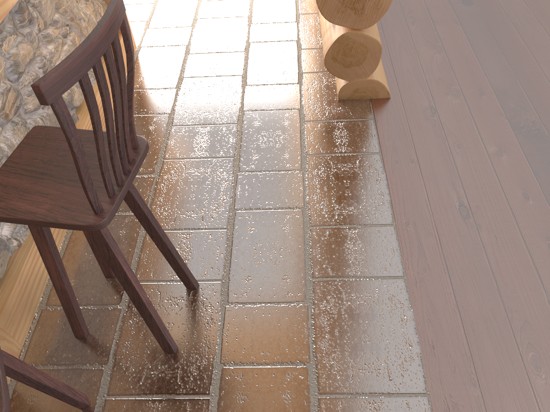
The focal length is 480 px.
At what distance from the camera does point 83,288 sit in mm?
2179

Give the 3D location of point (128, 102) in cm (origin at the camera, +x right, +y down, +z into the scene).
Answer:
(-42, -30, 138)

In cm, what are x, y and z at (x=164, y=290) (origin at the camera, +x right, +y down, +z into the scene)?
(-50, 38, 215)

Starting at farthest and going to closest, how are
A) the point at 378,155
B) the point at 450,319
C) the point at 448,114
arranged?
1. the point at 448,114
2. the point at 378,155
3. the point at 450,319

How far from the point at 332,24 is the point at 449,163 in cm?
108

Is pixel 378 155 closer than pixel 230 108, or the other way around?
pixel 378 155

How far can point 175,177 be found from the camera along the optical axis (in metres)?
2.62

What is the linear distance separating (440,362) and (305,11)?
2926mm

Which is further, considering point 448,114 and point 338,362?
point 448,114

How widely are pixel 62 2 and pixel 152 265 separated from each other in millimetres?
1490

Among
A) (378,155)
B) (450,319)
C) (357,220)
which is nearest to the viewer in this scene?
(450,319)

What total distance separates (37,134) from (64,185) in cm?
29

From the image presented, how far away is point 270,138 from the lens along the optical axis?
280 cm

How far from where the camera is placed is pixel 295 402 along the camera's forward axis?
5.89ft

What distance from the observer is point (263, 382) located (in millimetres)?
1851

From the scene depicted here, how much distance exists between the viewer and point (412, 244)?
2.24 meters

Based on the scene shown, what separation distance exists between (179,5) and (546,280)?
339cm

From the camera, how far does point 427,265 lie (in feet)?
7.09

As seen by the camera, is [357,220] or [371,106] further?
[371,106]

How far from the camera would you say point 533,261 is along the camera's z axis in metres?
2.15

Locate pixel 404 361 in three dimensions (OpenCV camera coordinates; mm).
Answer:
(510, 614, 1874)

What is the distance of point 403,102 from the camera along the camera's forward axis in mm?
2957

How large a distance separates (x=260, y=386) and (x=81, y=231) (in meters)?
1.22
